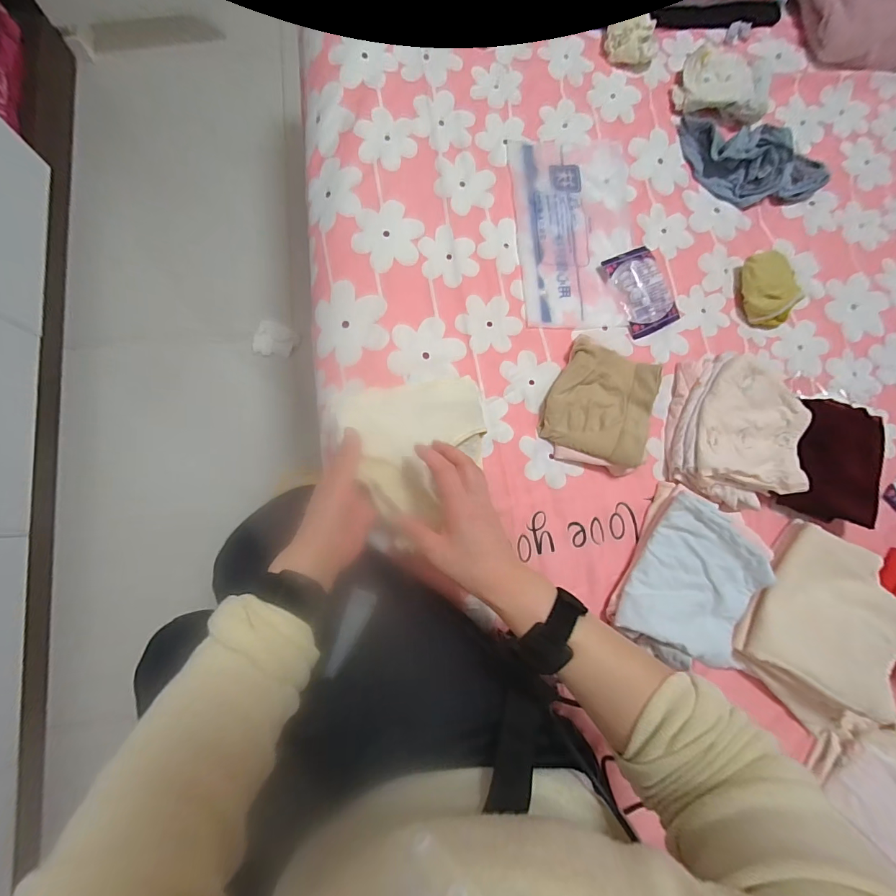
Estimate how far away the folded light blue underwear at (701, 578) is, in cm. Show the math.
Edge pixels: (732, 513), (666, 662)
True size: about 18.4 cm
Size in the image = sqrt((732 - 666)^2 + (662 - 513)^2) = 163 px
Focal length: about 410 px
Distance from the camera = focal length * true size / size in the image = 410 * 18.4 / 163 = 46.3 cm
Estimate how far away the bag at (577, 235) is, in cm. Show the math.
Edge pixels: (566, 144), (579, 330)
True size: about 25.0 cm
Size in the image = sqrt((579 - 566)^2 + (330 - 144)^2) = 186 px
Distance from the camera = focal length * true size / size in the image = 410 * 25.0 / 186 = 55.1 cm
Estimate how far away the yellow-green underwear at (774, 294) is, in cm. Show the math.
Edge pixels: (770, 249), (770, 329)
True size: about 10.8 cm
Size in the image = 329 - 249 = 80 px
Distance from the camera = focal length * true size / size in the image = 410 * 10.8 / 80 = 55.4 cm
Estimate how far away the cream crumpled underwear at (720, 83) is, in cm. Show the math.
Edge pixels: (671, 89), (769, 89)
True size: about 14.0 cm
Size in the image = 769 - 671 = 98 px
Distance from the camera = focal length * true size / size in the image = 410 * 14.0 / 98 = 58.6 cm
